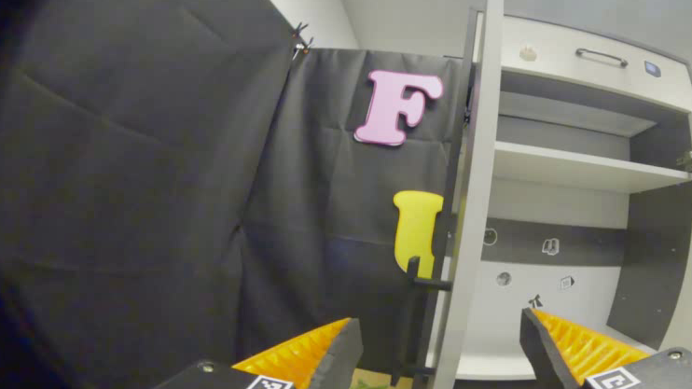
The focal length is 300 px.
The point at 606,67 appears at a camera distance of two hundred sixty-seven millimetres.
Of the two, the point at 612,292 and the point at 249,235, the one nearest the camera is the point at 612,292.
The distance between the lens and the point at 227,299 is eight hundred fifty-three millimetres.
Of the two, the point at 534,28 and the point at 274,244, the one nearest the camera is the point at 534,28.
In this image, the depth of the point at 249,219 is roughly eight hundred fifty-seven millimetres.
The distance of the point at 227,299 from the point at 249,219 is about three hundred eleven millimetres.
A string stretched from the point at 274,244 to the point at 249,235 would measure eighty-nine millimetres.
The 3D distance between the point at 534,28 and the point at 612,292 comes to six hundred one millimetres.
